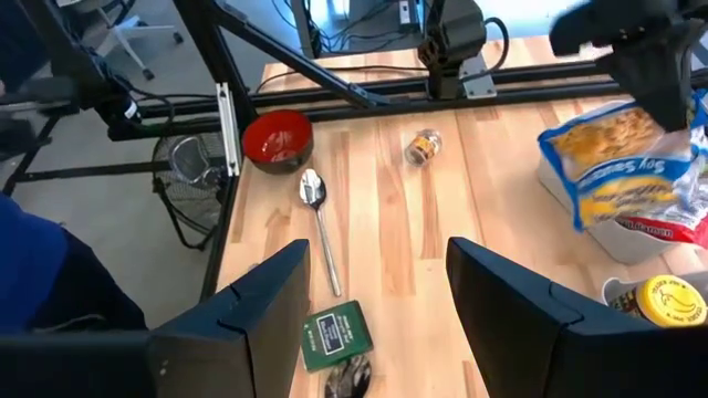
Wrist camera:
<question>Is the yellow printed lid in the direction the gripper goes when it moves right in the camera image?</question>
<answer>yes</answer>
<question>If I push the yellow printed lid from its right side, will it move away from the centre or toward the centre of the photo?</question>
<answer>toward the centre</answer>
